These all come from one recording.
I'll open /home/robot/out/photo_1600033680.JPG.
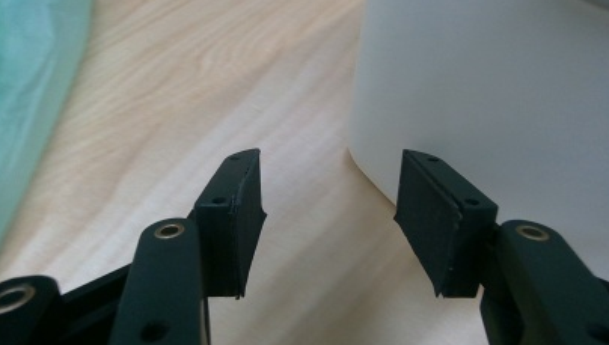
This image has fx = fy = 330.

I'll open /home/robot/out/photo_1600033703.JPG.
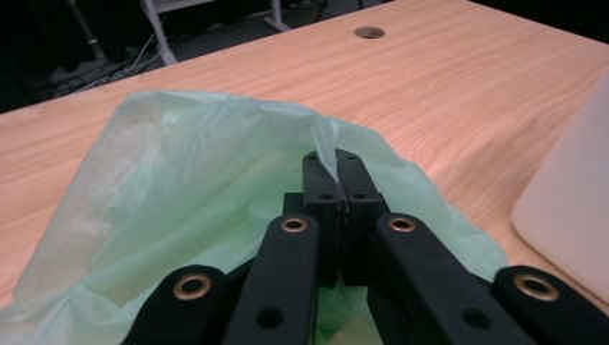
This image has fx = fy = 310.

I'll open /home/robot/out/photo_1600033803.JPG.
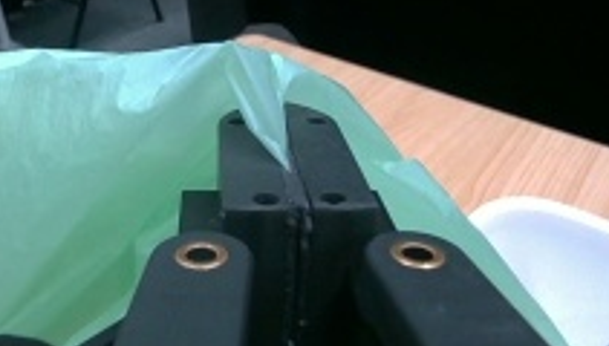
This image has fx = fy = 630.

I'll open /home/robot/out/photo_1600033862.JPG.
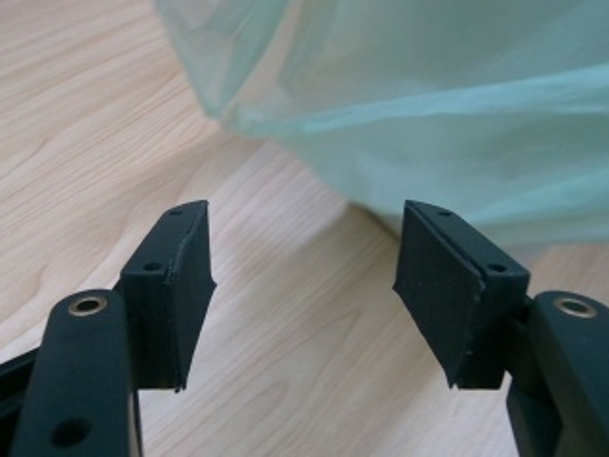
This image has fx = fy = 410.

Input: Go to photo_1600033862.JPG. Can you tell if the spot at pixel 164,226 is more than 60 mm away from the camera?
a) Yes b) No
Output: a
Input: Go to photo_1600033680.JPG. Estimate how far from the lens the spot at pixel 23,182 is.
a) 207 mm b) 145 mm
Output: b
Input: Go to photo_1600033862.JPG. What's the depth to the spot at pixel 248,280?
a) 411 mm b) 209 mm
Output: b
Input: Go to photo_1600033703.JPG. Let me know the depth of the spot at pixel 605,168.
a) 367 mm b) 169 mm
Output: b
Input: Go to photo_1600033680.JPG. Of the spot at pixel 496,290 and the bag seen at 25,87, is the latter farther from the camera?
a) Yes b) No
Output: a
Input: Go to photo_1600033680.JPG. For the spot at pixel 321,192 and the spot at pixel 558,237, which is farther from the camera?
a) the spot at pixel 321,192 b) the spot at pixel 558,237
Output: a
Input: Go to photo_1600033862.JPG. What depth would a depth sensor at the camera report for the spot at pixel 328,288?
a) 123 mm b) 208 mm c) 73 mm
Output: b
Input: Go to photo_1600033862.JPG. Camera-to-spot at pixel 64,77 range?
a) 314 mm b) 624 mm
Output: a
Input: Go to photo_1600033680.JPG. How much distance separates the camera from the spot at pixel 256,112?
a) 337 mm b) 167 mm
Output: b
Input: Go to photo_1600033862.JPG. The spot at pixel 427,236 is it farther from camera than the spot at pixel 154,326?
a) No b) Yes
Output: b
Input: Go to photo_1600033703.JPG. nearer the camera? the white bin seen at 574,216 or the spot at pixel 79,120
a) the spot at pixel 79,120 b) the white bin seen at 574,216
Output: b
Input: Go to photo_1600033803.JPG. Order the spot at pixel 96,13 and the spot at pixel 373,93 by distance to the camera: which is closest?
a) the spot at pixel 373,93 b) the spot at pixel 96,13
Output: a
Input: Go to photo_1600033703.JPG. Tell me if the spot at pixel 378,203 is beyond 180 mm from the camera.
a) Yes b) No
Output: b
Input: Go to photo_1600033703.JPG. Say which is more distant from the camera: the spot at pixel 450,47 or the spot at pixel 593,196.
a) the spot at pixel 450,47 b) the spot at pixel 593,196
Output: a
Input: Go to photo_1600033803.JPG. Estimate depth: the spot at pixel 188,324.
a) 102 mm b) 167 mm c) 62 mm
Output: c
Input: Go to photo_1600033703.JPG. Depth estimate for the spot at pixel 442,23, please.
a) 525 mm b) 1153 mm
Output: a
